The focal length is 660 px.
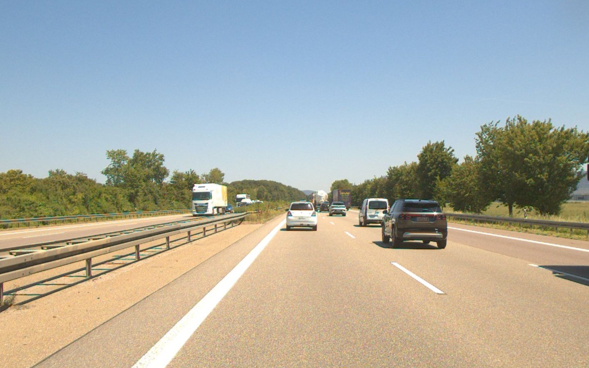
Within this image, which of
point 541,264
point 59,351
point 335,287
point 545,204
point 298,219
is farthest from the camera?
point 545,204

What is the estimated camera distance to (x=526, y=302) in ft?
33.9

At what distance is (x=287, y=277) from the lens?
13622 mm

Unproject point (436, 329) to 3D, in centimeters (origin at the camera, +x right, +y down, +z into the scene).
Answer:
(173, 171, 799)

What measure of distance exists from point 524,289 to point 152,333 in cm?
727

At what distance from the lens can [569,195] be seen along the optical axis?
50906mm

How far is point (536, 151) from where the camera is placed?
52.2m

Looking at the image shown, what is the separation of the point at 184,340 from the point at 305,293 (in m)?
4.00

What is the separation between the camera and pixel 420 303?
33.5ft

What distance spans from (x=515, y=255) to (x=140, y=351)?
15.3 meters

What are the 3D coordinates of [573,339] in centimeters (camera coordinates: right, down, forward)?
(327, 174, 758)

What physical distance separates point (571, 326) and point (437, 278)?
204 inches

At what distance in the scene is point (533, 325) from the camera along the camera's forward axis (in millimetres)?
8312

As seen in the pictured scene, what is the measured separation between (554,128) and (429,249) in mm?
36701

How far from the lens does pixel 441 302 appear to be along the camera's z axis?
1016 centimetres

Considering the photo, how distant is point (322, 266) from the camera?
15.8 metres

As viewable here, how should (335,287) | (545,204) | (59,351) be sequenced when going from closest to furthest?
(59,351) → (335,287) → (545,204)

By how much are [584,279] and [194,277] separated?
8105mm

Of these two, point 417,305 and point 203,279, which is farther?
point 203,279

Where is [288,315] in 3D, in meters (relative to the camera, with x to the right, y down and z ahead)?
(-0.09, 1.72, 8.99)

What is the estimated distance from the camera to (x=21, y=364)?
245 inches

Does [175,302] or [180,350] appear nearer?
[180,350]

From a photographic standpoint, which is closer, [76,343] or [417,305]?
[76,343]
